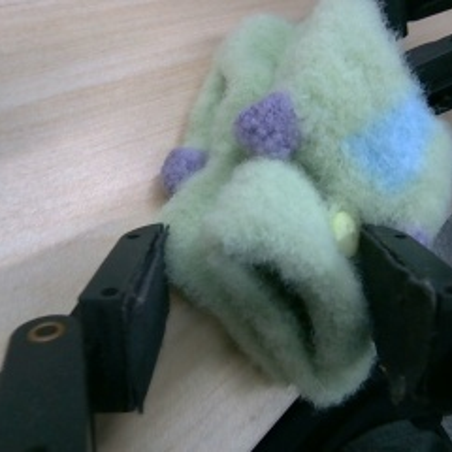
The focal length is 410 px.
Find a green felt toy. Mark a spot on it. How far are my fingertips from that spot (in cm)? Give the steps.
Where the fingertips would meet: at (266, 253), depth: about 11.4 cm
Green felt toy: at (315, 155), depth: about 10.1 cm
Forward = object depth - fingertip depth = 10.1 - 11.4 = -1.3 cm
Right of the fingertips: about 1.1 cm
Down from the fingertips: about -2.5 cm
Total distance = sqrt(forward^2 + right^2 + down^2) = sqrt((-1.3)^2 + 1.1^2 + (-2.5)^2) = 3.0 cm
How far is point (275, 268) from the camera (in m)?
0.082
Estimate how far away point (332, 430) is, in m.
0.215
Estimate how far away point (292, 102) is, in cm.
10.0
